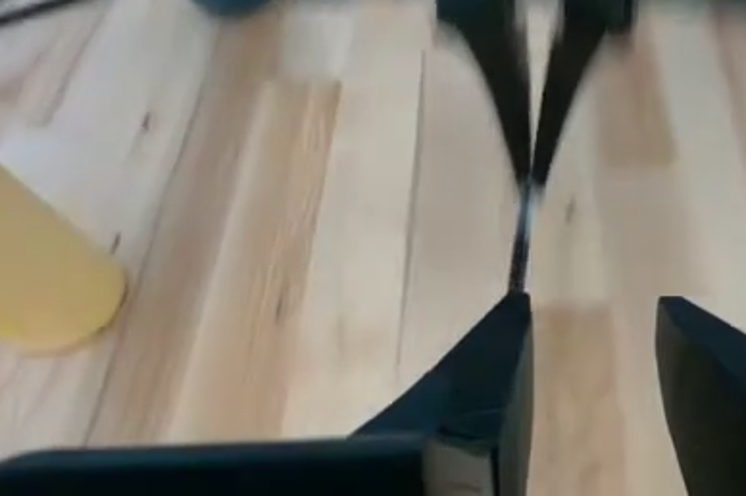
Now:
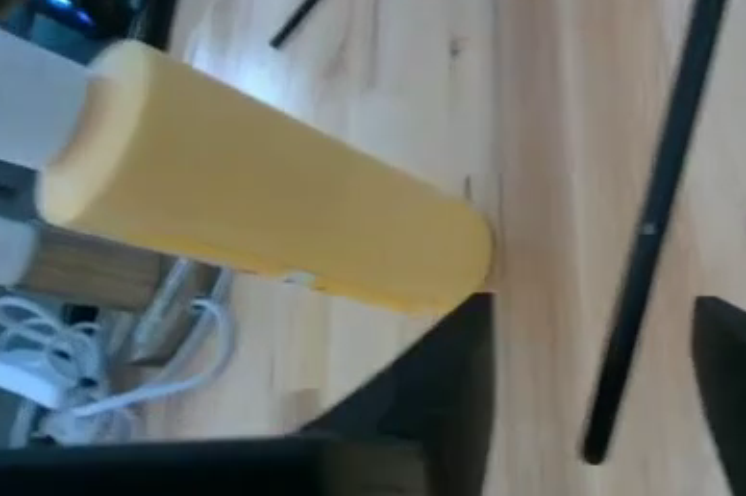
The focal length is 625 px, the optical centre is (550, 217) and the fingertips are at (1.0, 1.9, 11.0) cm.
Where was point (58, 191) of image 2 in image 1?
out of view
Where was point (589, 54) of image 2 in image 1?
[264, 168]
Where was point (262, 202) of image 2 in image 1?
out of view
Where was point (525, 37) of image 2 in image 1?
[215, 137]
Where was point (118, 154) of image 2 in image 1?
out of view
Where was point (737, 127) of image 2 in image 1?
[353, 255]
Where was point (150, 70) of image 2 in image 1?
out of view
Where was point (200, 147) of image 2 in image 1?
out of view
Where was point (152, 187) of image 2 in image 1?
out of view
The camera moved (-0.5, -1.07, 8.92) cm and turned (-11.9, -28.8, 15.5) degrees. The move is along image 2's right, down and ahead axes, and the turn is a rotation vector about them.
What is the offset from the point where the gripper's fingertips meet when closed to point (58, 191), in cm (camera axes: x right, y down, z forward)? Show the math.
Same point in image 1: out of view, so can't triangulate
Estimated depth ≈ 14.3 cm
Right of the camera = (x - centre x) * depth / focal length = (58 - 550) * 14.3 / 625 = -11.3 cm
Down from the camera = (y - centre y) * depth / focal length = (191 - 217) * 14.3 / 625 = -0.6 cm
Offset = (right, down, depth) - fingertips = (-11.3, -0.6, 14.3) - (1.0, 1.9, 11.0) = (-12.3, -2.5, 3.3) cm
Between the fingers? no
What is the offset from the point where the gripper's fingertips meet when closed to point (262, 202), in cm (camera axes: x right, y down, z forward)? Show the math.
Same point in image 1: out of view, so can't triangulate
Estimated depth ≈ 16.7 cm
Right of the camera = (x - centre x) * depth / focal length = (262 - 550) * 16.7 / 625 = -7.7 cm
Down from the camera = (y - centre y) * depth / focal length = (202 - 217) * 16.7 / 625 = -0.4 cm
Offset = (right, down, depth) - fingertips = (-7.7, -0.4, 16.7) - (1.0, 1.9, 11.0) = (-8.7, -2.3, 5.7) cm
Between the fingers? no
